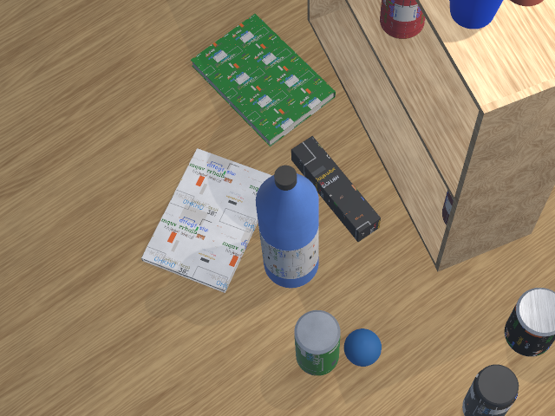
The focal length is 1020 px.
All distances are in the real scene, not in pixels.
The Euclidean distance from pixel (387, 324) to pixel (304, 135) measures one foot.
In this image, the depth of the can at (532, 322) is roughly five feet.
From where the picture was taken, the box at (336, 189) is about five feet away.
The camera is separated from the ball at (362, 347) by five feet.
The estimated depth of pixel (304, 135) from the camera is six feet.
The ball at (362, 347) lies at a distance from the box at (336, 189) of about one foot.
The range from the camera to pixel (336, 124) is six feet.
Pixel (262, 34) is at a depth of six feet.
